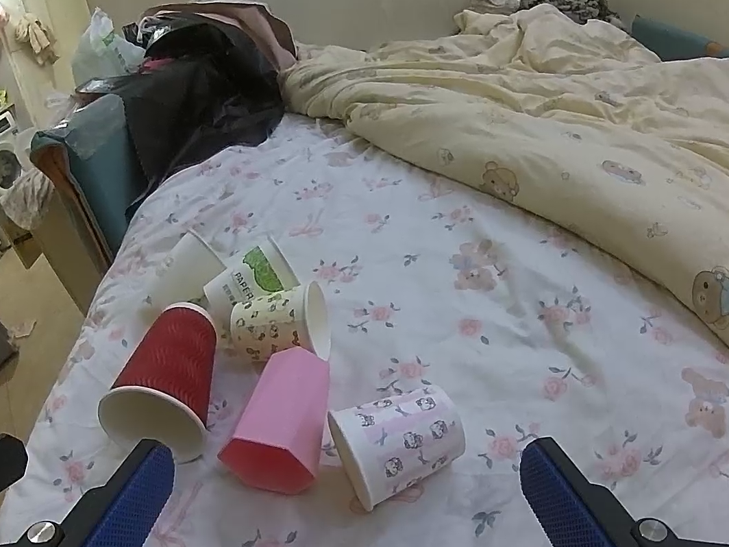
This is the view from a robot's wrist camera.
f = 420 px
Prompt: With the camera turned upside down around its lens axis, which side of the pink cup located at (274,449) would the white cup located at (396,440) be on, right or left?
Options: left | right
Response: left

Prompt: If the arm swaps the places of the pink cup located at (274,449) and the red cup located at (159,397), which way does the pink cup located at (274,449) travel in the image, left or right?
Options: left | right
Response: left

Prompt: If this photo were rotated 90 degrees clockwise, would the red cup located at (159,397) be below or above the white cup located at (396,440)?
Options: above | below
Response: above

